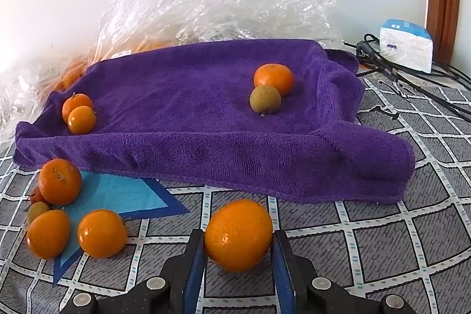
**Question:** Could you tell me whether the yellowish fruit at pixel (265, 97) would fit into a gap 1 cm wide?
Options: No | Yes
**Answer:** No

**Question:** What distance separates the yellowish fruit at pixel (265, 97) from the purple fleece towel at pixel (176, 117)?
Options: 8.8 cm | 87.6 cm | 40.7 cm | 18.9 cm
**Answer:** 8.8 cm

